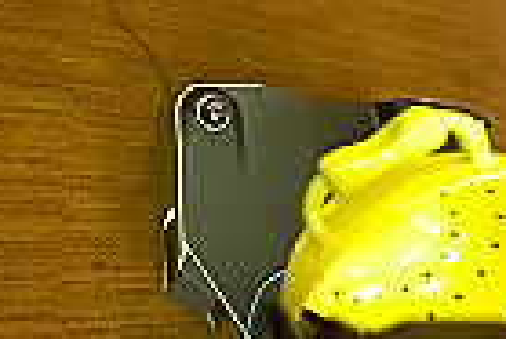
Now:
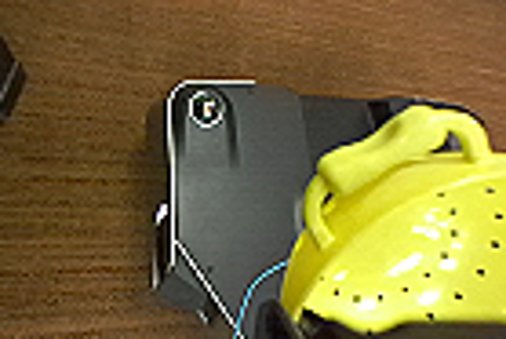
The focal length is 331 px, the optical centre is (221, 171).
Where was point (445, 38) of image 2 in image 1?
out of view
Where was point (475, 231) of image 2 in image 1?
moved
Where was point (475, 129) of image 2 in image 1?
moved
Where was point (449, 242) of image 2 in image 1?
moved
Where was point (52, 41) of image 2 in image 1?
out of view
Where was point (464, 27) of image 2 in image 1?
out of view
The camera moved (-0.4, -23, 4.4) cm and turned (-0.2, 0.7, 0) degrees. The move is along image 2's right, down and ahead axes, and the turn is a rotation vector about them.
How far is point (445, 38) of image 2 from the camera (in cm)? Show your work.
Match in image 1: out of view, so can't triangulate
Depth ≈ 111.5 cm
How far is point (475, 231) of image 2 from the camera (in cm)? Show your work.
Match in image 1: it moved, so can't triangulate
Depth ≈ 14.0 cm
